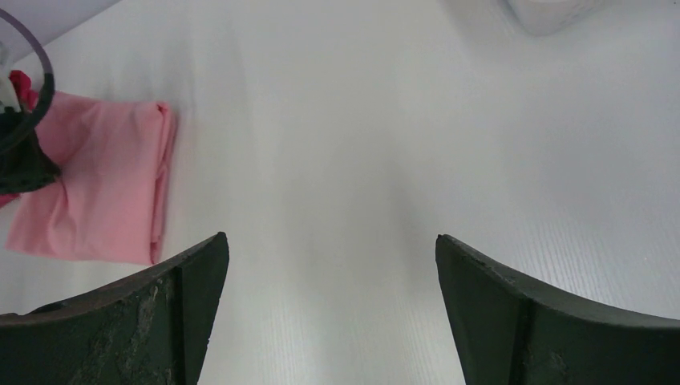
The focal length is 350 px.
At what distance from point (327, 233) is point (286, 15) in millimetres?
278

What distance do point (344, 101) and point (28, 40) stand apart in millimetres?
613

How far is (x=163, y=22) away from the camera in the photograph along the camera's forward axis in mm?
514

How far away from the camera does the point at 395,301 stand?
31.6cm

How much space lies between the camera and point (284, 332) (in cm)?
34.9

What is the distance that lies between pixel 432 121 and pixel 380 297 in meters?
0.175

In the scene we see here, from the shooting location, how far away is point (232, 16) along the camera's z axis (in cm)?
46.4

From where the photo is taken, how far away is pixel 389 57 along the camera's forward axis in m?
0.367

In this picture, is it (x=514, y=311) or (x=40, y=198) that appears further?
(x=40, y=198)

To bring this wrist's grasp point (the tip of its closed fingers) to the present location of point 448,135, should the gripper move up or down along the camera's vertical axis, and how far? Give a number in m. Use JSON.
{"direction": "up", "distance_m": 0.076}

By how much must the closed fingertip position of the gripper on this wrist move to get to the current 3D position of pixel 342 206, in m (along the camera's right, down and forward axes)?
(0.006, -0.009, 0.204)

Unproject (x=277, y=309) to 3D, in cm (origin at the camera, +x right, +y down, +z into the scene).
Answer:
(-6.5, 11.8, 35.7)

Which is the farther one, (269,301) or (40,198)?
(40,198)

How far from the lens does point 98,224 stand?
443mm

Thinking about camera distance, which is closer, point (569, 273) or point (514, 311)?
point (514, 311)

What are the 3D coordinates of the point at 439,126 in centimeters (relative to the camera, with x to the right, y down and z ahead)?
(9.5, -6.6, 33.3)

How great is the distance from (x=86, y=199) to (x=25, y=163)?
0.317 ft

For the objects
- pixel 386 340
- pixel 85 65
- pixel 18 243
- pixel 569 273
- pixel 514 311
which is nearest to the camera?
pixel 514 311

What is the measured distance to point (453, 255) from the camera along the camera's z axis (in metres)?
0.126

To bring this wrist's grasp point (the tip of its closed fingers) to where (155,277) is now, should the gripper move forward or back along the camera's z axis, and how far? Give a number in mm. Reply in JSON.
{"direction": "back", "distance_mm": 55}

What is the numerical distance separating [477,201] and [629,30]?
0.626 feet

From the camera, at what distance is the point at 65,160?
47.4 centimetres

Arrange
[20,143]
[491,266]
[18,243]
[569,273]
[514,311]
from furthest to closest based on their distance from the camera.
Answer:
[18,243] → [20,143] → [569,273] → [491,266] → [514,311]

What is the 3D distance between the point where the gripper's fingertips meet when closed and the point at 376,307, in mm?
195

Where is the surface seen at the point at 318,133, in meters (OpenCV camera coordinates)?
(-0.024, -0.067, 0.380)

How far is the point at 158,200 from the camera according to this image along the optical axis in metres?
0.439

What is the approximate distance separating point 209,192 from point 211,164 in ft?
0.121
